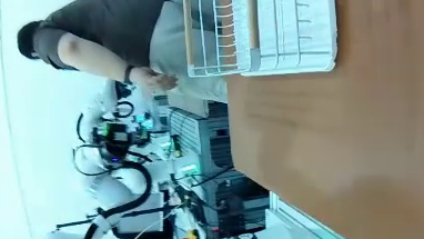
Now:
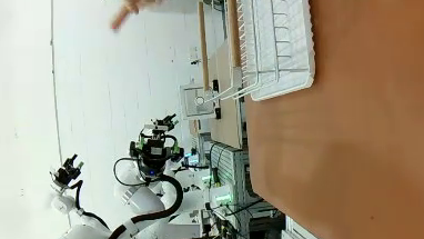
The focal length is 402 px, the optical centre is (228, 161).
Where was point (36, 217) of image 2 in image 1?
out of view
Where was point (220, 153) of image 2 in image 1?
[182, 121]
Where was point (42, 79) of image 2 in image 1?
out of view
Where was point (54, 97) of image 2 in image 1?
[3, 64]
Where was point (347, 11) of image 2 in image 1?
out of view
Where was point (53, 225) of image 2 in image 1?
[6, 198]
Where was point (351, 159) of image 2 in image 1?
[382, 152]
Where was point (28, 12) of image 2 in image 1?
out of view
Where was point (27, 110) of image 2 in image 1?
out of view
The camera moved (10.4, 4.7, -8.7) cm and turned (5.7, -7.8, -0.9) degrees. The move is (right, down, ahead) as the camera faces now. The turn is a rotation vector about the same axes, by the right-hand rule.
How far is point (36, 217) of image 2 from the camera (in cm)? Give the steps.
In image 1: out of view, so can't triangulate
Depth by eye: about 412.0 cm
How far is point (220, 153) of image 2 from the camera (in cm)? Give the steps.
In image 1: (182, 121)
Lens distortion: small
Without the rotation = (182, 121) rotated by (-5.7, 7.8, 0.9) degrees = (237, 161)
Disparity in x = 237 - 220 = 17 px
Pixels from centre = 237 - 228 = 9 px
Depth = (focal length * move right - pixels from centre * move ahead) / disparity = (402 * 10.4 - 9 * (-8.7)) / 17 = (4180.8 - (-78.3)) / 17 = 4259.1 / 17 = 250.5 cm
